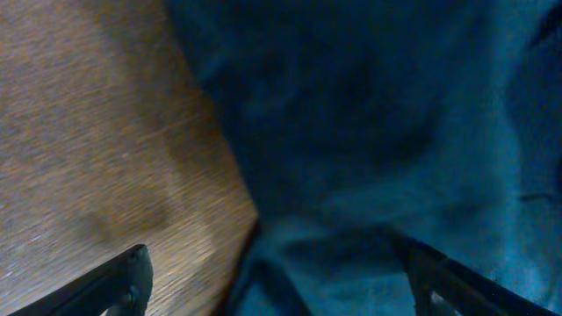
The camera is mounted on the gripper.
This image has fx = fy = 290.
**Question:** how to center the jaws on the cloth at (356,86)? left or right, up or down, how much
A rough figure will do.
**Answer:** Right: 3 cm and up: 5 cm

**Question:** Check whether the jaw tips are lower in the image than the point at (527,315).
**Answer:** No

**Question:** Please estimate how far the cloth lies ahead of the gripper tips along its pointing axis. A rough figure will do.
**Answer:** Around 5 cm

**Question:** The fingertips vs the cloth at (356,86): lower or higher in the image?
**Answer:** Lower

